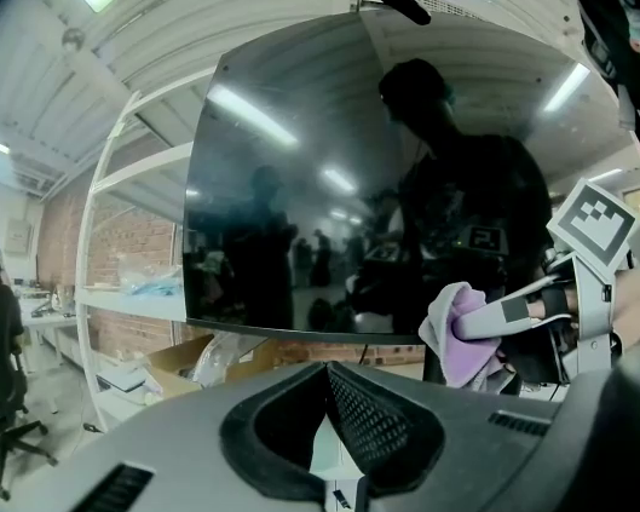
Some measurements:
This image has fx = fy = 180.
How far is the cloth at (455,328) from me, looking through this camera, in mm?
150 mm

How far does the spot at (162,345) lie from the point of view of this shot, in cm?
103.9 cm

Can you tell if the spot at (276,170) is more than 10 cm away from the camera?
yes

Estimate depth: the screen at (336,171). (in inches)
10.0 in

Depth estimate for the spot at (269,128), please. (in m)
0.288 m

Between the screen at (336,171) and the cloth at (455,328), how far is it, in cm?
24.9 cm

